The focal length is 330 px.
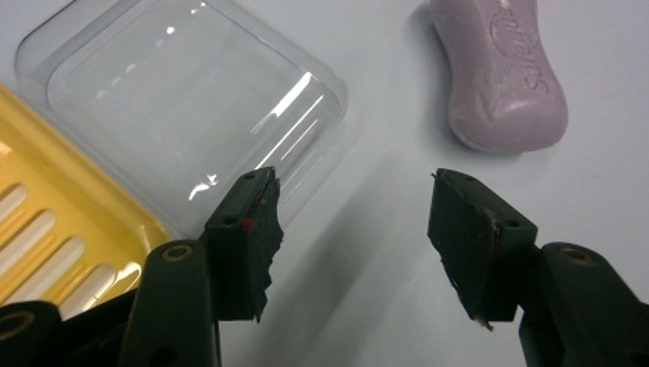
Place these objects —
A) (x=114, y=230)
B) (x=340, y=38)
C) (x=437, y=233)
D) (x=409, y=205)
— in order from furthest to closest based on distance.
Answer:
1. (x=340, y=38)
2. (x=409, y=205)
3. (x=114, y=230)
4. (x=437, y=233)

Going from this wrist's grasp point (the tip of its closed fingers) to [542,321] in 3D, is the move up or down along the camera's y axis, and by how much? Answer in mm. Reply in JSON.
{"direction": "down", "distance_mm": 20}

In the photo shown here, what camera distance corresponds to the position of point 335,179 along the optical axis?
0.502ft

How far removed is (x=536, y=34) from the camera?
146 mm

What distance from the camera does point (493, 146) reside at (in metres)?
0.140

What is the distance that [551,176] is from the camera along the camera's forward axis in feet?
0.519

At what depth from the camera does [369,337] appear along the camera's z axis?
0.443 ft

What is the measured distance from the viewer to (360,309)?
5.43 inches

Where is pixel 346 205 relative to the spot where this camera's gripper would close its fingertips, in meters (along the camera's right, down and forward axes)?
(0.000, 0.002, 0.036)

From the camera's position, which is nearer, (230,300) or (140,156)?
(230,300)

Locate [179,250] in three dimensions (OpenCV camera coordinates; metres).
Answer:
(-0.031, 0.014, 0.071)

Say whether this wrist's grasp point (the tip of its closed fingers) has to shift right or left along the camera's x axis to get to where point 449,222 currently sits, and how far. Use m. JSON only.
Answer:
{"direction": "right", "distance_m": 0.024}

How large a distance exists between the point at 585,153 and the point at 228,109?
17.6 cm

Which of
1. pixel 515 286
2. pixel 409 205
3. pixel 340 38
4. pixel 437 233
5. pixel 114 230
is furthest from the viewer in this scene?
pixel 340 38

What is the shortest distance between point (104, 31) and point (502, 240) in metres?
0.202

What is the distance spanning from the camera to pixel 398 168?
156mm

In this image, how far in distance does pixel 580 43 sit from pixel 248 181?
0.199m

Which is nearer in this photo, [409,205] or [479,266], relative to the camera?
[479,266]

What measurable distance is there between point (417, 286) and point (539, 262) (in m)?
0.079

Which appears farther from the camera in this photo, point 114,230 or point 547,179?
point 547,179

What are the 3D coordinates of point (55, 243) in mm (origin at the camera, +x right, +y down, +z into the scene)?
(-107, 24, 131)

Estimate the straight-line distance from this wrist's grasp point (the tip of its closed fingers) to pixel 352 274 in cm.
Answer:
4.2

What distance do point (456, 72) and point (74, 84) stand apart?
18.2 centimetres

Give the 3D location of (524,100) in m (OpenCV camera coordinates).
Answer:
(0.081, -0.034, 0.133)

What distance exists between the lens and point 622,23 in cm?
18.6

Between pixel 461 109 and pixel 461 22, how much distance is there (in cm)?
4.2

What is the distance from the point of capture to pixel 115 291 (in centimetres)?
12.8
